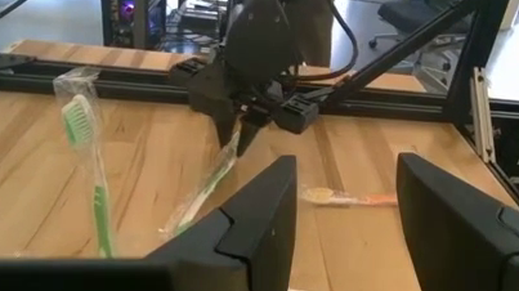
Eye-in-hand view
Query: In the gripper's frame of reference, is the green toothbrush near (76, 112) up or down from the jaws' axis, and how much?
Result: 3.9 cm down.
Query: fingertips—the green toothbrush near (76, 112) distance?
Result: Approximately 20.1 cm.
